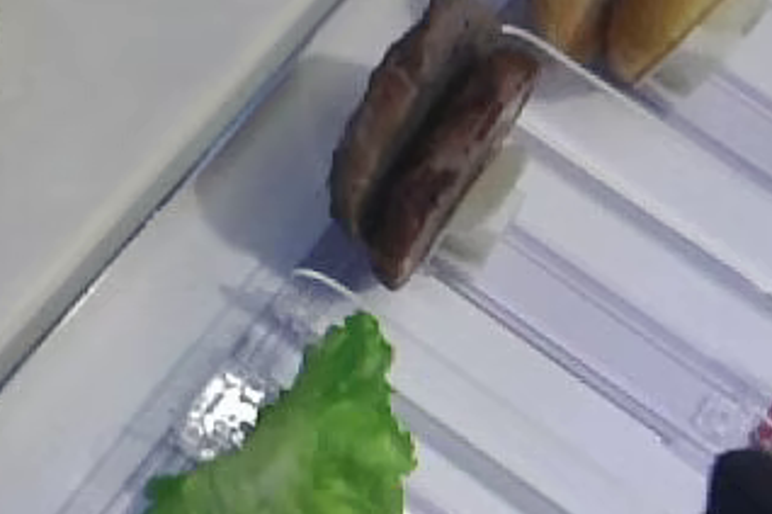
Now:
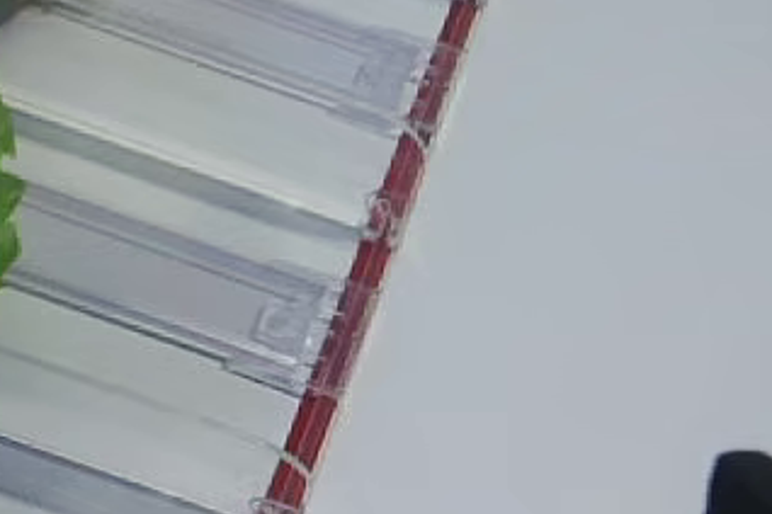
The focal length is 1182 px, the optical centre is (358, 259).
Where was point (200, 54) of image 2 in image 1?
[557, 353]
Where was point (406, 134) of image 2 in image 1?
hidden
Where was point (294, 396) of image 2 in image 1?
out of view
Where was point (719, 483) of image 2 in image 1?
on the gripper
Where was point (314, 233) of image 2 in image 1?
out of view
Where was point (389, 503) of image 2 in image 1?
out of view
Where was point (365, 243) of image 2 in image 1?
out of view
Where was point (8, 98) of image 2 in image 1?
hidden
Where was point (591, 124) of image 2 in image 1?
out of view
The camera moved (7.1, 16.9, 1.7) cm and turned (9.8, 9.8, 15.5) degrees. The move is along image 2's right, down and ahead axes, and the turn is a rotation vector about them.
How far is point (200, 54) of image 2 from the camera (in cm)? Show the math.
Same point in image 1: (557, 353)
Lens distortion: small
Without the rotation = (557, 353) rotated by (-9.8, -9.8, -15.5) degrees = (403, 526)
Disparity in y = 526 − 54 = 472 px
Pixels from centre = 526 − 259 = 267 px
Depth = (focal length × move down − pixels from centre × move ahead) ÷ disparity = (1182 × 16.9 − 267 × 1.7) ÷ 472 = (19975.8 − 453.9) ÷ 472 = 19521.9 ÷ 472 = 41.4 cm
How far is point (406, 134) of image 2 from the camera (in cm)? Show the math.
Same point in image 1: hidden, so can't triangulate
Depth by eye ≈ 41.0 cm
